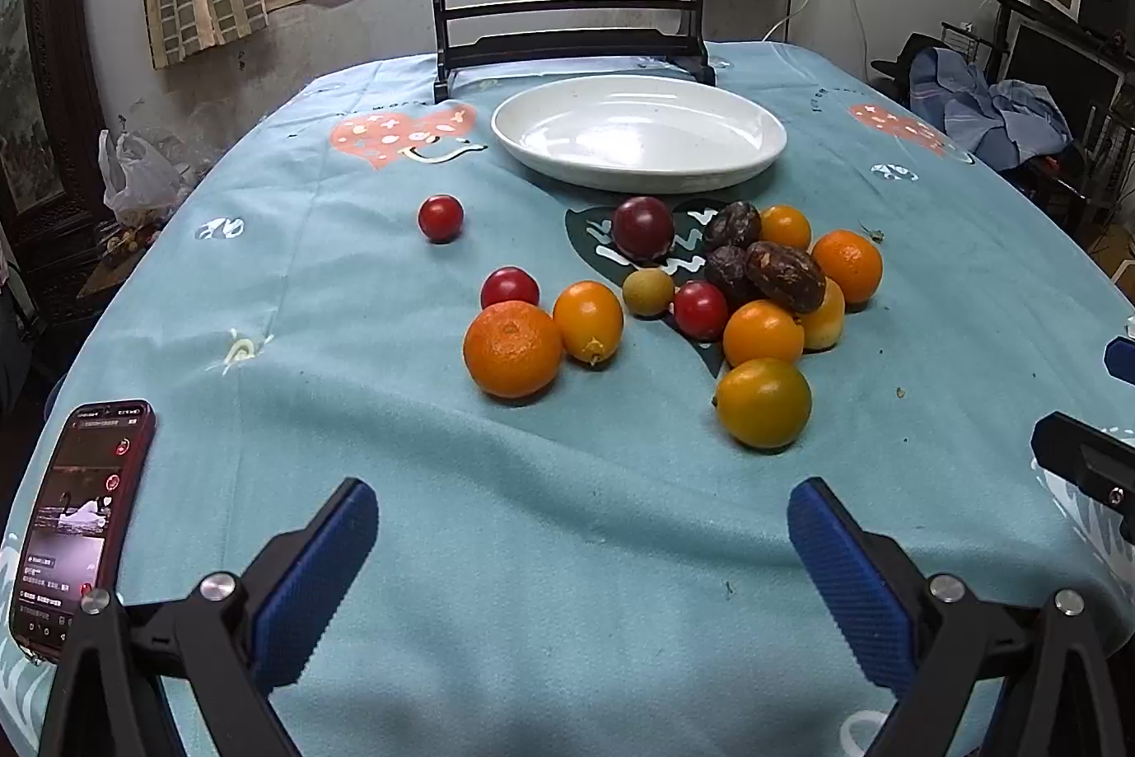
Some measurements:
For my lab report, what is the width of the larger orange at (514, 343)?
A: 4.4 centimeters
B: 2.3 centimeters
A
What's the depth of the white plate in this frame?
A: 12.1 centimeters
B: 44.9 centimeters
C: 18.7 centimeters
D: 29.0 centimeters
B
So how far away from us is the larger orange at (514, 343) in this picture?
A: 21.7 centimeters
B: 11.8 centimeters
A
